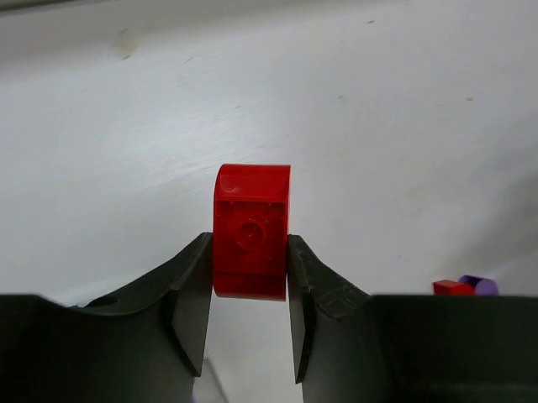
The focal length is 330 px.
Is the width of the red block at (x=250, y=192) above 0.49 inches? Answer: Yes
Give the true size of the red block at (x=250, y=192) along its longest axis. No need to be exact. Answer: 2 inches
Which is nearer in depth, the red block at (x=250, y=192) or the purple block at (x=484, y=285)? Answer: The red block
